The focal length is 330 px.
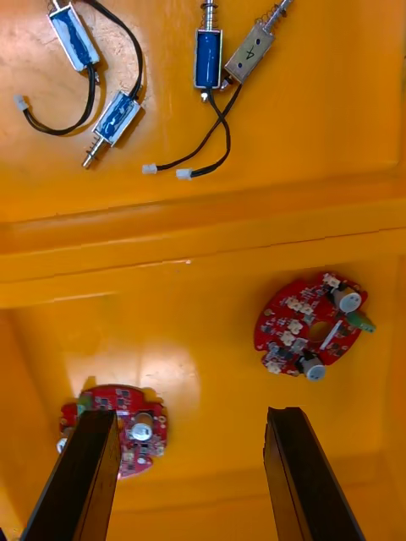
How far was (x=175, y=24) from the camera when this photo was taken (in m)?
0.191

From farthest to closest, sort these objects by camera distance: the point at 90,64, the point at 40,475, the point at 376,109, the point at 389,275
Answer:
the point at 40,475 → the point at 389,275 → the point at 376,109 → the point at 90,64

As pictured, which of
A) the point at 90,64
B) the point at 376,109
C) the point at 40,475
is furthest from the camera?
the point at 40,475

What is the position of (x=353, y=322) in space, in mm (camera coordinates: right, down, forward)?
(120, 45, 249)

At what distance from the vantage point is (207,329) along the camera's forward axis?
25.9 cm

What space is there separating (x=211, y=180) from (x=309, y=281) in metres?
0.102

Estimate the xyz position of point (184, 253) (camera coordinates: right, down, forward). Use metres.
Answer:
(-0.005, -0.005, 0.172)

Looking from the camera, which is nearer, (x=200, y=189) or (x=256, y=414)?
(x=200, y=189)

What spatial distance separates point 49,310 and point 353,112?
0.828ft

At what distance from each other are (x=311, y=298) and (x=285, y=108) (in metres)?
0.131

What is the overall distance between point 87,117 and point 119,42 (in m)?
0.046

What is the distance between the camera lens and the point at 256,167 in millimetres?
221

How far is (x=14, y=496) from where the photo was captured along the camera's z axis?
243 mm

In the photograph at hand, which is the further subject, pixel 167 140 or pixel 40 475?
pixel 40 475

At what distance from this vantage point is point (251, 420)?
29.5 cm

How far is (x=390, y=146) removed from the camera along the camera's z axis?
0.714 ft

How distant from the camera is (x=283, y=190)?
0.723 ft

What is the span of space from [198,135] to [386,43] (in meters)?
0.124

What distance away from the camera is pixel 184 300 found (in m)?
0.250

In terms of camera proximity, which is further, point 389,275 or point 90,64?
point 389,275

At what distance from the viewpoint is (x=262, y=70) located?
0.201m

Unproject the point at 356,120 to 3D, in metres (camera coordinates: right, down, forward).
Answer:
(0.104, -0.091, 0.212)

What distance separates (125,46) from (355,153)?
159 millimetres
